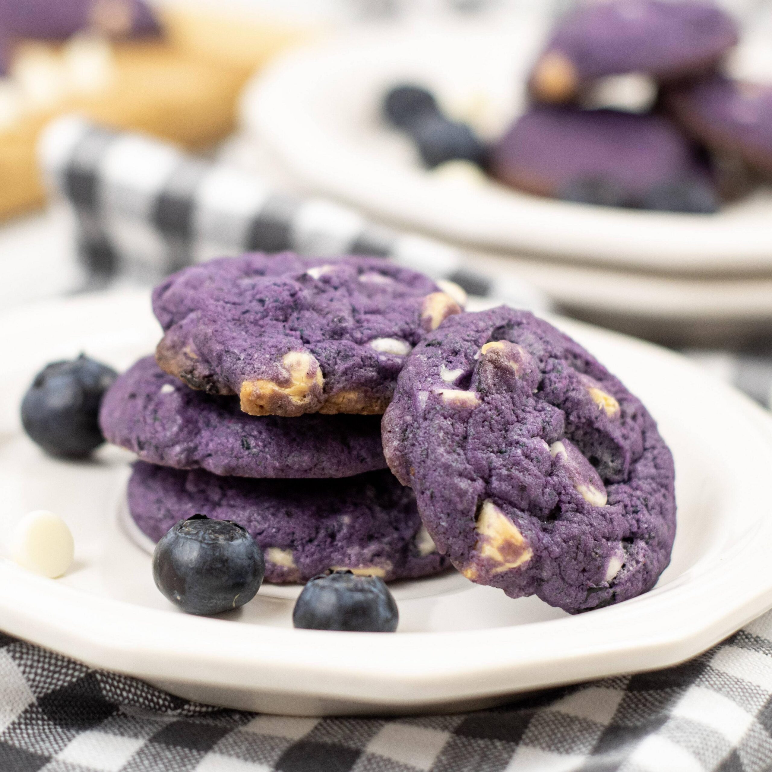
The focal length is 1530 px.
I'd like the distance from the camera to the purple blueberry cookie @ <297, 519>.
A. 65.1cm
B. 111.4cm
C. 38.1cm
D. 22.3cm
D
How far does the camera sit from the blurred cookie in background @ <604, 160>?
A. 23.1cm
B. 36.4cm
B
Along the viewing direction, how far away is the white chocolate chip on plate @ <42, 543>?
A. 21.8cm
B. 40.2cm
A
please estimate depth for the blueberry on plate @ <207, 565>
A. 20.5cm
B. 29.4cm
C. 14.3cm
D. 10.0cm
A
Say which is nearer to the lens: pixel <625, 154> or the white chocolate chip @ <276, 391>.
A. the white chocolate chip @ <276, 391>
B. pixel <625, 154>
A
